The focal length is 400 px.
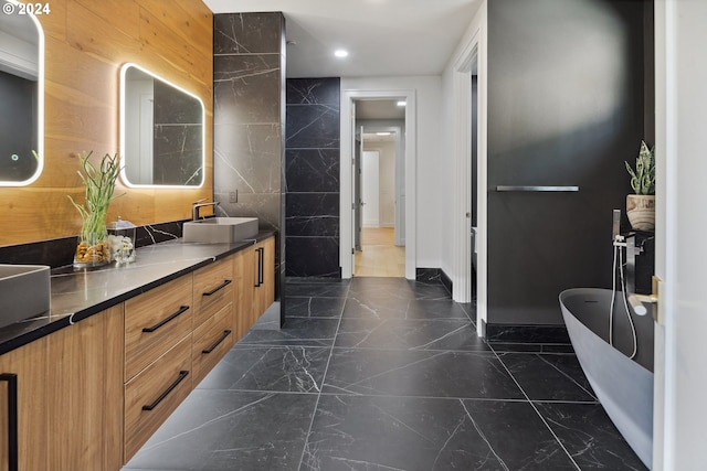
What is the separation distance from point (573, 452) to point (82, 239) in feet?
7.31

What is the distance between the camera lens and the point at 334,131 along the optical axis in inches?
201

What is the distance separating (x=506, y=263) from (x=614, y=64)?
5.21ft

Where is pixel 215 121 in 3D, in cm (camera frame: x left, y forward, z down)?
(110, 321, -91)

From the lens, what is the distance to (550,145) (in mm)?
2887

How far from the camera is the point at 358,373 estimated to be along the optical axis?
2414 mm

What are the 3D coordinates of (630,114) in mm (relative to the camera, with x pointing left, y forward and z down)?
(-1949, 2840, -856)

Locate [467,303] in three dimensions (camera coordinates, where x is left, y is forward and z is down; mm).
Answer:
(-1142, 4027, 684)

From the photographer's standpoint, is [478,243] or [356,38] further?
[356,38]

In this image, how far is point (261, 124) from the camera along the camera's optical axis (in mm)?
3189

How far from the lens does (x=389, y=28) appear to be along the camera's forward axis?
360 cm

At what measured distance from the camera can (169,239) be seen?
8.45ft

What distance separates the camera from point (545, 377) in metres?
2.38

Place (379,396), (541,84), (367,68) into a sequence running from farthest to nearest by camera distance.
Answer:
1. (367,68)
2. (541,84)
3. (379,396)

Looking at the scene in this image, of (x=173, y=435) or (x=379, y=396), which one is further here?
(x=379, y=396)

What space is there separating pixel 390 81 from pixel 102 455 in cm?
486

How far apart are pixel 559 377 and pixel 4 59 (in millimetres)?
2992

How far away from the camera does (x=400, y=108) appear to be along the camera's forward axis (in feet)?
23.8

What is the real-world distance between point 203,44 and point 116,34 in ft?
3.48

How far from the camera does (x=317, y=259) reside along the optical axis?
5188 mm

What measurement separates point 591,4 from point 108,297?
3448 millimetres

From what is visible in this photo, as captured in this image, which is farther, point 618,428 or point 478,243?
point 478,243

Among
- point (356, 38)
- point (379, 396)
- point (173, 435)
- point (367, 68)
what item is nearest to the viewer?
point (173, 435)
